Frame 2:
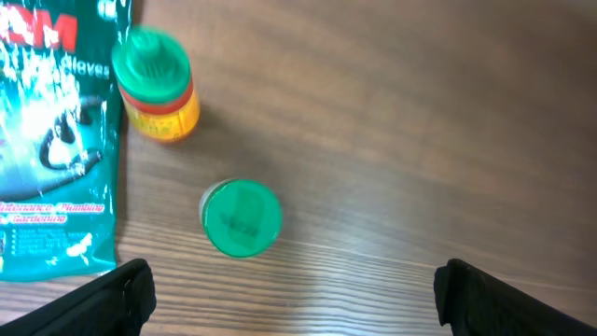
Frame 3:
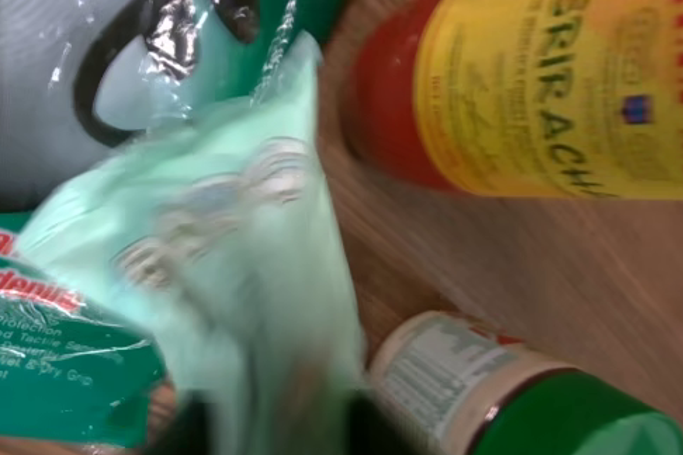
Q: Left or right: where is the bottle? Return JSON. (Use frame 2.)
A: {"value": "left"}
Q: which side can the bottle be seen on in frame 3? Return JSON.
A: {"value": "right"}
